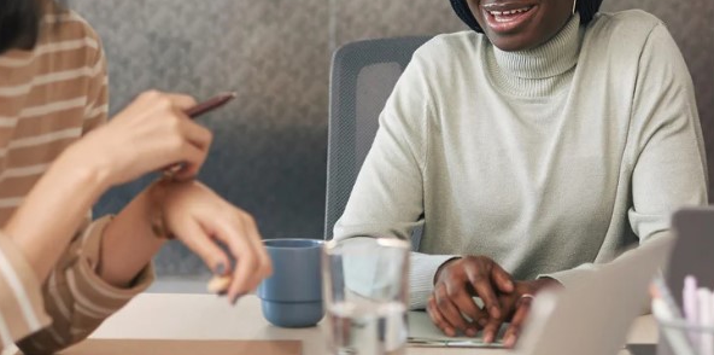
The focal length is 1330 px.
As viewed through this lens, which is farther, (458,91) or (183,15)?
(183,15)

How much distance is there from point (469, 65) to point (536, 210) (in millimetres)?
275

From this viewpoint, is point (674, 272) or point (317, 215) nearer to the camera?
point (674, 272)

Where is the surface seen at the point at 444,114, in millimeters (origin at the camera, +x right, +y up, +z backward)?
(142, 102, -2156)

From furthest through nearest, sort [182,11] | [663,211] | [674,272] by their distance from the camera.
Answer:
[182,11], [663,211], [674,272]

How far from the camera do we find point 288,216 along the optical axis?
12.9 ft

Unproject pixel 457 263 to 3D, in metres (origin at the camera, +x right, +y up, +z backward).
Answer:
(0.12, -0.10, -1.61)

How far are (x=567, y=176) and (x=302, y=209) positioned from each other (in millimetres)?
1921

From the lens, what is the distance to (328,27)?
3.90m

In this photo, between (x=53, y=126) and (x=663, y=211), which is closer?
(x=53, y=126)

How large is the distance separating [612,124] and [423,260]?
0.49m

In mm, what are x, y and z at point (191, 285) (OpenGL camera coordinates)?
(-501, -327, -4021)

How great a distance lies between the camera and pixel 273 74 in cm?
391

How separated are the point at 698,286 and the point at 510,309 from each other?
434 millimetres

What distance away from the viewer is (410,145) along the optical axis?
2.13 meters

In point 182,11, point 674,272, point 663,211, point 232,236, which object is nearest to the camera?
point 674,272

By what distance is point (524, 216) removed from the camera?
2.11 m

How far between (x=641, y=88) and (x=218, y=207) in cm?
91

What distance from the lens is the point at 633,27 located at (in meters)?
2.16

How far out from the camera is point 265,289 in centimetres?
159

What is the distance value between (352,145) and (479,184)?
220 mm

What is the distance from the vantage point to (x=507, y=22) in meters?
2.07

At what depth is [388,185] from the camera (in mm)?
2083
